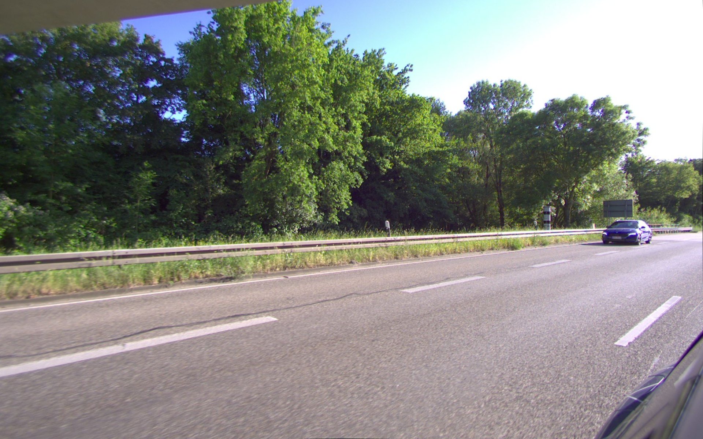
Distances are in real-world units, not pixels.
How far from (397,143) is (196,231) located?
16.5m

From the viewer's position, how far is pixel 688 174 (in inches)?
2477

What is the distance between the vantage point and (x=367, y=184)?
29.1 meters

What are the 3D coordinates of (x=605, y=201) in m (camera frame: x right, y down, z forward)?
(30.57, -1.63, 43.00)

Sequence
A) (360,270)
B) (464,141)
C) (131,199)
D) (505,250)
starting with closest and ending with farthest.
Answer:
(360,270) < (505,250) < (131,199) < (464,141)

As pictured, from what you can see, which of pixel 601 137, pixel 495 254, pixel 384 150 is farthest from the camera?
pixel 601 137

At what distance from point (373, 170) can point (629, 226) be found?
56.5 feet

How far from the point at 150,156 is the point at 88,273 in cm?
1732

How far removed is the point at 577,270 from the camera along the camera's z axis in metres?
9.80

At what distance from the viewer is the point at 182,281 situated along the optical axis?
7.93 meters

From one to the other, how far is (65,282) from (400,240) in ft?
30.5

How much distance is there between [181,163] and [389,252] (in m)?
15.5

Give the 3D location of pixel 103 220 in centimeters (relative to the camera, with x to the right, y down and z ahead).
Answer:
(-1181, 24, 1767)

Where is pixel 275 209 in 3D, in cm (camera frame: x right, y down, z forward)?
(-401, -33, 2060)

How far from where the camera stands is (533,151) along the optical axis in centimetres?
3190

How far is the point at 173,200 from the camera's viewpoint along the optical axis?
63.5ft

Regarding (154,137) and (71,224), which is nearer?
(71,224)

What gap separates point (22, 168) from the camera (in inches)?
683

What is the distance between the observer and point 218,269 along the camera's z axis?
872 cm

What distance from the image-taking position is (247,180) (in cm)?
1966

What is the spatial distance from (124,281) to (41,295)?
130 cm

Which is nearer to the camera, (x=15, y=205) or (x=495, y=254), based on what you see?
(x=495, y=254)

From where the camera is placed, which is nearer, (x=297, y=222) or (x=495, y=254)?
(x=495, y=254)
